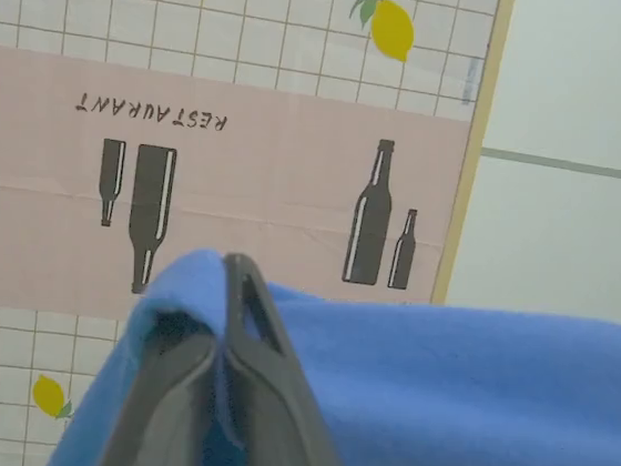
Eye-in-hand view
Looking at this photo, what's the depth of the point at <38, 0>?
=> approximately 0.560 m
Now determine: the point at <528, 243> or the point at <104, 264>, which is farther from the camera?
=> the point at <528, 243>
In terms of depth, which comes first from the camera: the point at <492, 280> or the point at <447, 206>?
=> the point at <447, 206>
